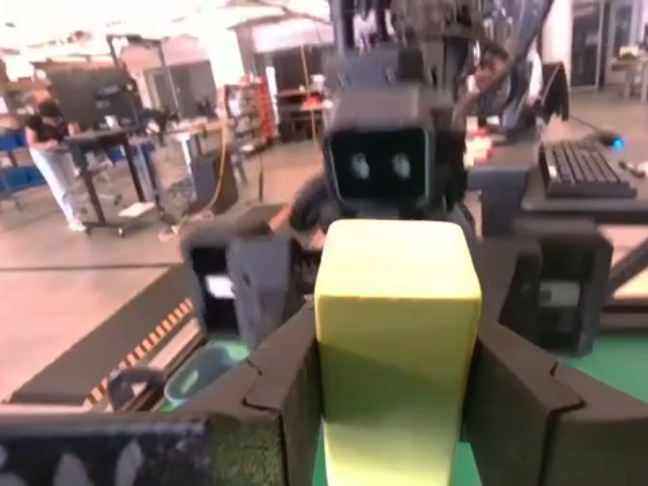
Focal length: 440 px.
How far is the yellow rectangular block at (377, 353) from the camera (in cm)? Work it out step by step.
Actual size ~ 2.8 cm
Opposite edges: (320, 353), (473, 353)
Size in the image = 473 - 320 = 153 px
Distance = focal length * actual size / size in the image = 440 * 2.8 / 153 = 8.1 cm
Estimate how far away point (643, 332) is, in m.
0.53
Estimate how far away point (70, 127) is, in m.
3.58
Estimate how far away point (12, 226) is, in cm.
473.8
